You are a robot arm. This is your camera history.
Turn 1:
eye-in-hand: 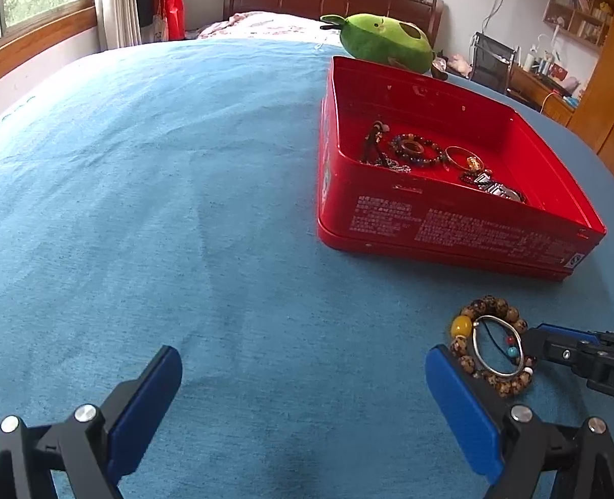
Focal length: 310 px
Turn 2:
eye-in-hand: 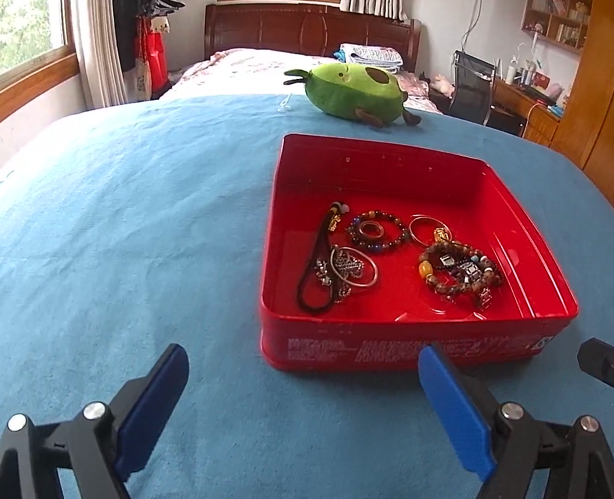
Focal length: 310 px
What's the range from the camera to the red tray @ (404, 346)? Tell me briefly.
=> Maybe 180 mm.
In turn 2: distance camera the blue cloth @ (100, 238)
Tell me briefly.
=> Somewhere near 282 mm.
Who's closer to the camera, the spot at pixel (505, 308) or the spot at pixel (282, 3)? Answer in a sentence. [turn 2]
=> The spot at pixel (505, 308) is closer to the camera.
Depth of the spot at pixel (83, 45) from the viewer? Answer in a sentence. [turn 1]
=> That's 1101 mm.
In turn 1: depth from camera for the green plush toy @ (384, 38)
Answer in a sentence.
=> That's 450 mm.
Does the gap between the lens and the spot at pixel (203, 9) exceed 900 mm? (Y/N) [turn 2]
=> Y.
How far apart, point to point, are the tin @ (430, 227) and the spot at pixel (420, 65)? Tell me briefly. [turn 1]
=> Best guess: 459 mm.
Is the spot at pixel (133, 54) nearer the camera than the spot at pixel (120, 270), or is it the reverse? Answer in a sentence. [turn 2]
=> The spot at pixel (120, 270) is the nearer one.
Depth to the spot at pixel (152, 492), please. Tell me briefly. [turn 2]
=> Roughly 131 mm from the viewpoint.
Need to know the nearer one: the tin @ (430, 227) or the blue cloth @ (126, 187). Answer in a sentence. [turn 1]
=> The tin is nearer.
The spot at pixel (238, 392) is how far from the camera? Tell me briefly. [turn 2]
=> Somewhere near 190 mm.
